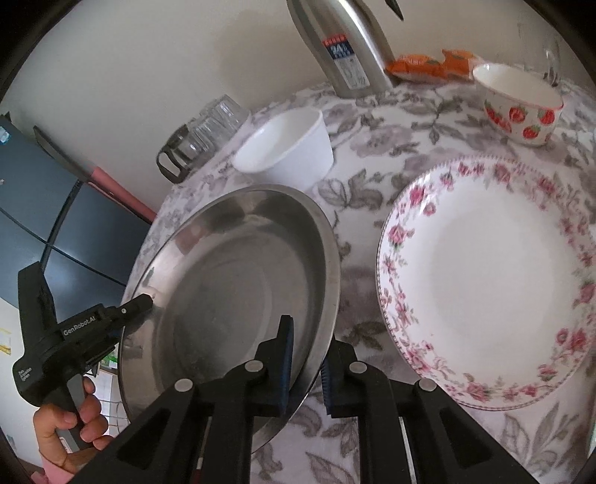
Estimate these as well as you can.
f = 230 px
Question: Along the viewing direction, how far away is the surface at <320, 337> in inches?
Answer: 3.8 inches

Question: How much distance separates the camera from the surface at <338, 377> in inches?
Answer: 3.0 inches

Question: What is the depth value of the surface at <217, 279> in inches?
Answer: 7.9 inches

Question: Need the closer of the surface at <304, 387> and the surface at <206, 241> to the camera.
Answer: the surface at <304, 387>

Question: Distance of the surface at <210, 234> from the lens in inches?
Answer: 8.8 inches

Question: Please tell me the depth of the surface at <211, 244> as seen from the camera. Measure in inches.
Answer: 8.8 inches

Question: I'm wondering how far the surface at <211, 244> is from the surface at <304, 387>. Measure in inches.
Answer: 7.1 inches

